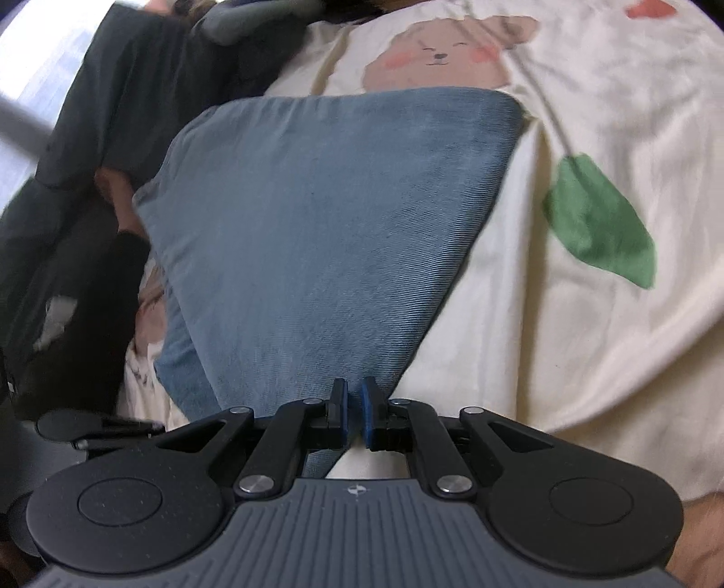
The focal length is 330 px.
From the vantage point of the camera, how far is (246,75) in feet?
1.628

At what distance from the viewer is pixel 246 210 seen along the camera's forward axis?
0.307m

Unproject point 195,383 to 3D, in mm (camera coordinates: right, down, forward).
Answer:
(-135, 65, 252)

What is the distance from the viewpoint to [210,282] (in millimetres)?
287

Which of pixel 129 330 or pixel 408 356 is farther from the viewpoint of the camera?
pixel 129 330

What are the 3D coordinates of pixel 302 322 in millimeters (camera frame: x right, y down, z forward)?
(-34, 11, 207)

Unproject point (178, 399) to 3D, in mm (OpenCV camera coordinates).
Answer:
(-155, 81, 253)

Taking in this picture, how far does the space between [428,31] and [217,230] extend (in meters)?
0.348

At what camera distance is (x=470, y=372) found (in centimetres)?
14.1

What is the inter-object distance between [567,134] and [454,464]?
0.191 metres

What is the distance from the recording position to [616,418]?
9.6 cm

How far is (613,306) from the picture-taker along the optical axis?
0.114 m

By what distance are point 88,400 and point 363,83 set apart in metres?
0.567

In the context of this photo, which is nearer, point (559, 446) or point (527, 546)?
point (527, 546)

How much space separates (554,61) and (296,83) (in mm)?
392

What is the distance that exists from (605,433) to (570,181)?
0.123 metres

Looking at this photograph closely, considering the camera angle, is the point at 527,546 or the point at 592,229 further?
the point at 592,229

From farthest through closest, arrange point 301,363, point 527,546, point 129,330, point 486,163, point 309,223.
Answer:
point 129,330 > point 309,223 > point 301,363 > point 486,163 > point 527,546

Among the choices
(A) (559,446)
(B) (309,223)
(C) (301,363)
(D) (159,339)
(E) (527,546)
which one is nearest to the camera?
(E) (527,546)

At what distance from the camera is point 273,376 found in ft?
0.674

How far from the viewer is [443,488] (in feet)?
0.183

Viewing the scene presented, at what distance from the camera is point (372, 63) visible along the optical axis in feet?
1.110

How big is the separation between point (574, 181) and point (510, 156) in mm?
41
